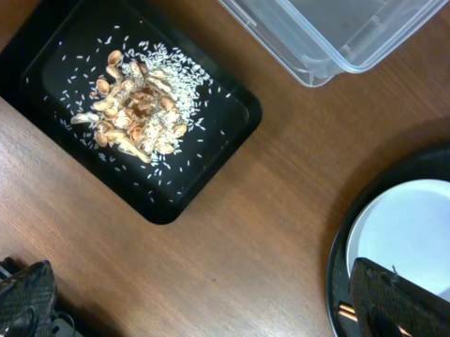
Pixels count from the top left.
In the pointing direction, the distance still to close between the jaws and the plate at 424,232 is 9.5 in.
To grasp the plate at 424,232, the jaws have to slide right.
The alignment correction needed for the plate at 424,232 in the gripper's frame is 11.0 in right and 6.7 in down.
